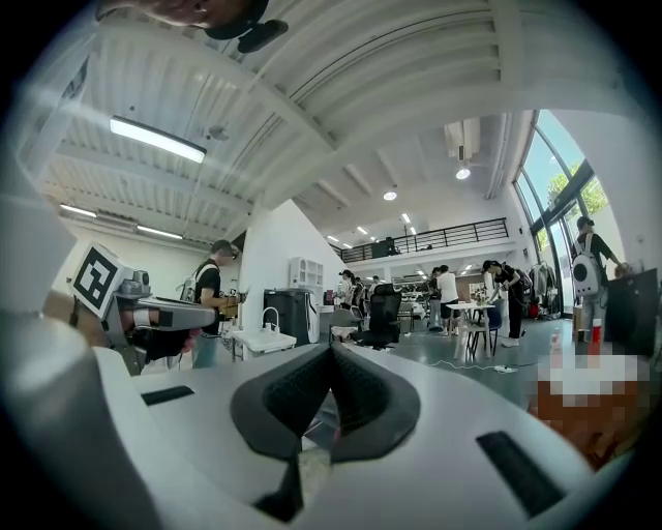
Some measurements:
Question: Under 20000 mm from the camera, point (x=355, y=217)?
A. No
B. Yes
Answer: B

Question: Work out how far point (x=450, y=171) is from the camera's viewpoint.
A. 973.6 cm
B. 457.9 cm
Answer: B

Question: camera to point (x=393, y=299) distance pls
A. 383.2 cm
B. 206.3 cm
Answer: B

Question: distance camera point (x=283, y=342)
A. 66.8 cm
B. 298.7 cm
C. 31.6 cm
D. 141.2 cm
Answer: D

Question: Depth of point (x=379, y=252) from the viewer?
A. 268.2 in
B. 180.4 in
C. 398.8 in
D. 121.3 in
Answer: A

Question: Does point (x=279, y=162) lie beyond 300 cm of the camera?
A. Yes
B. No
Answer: B

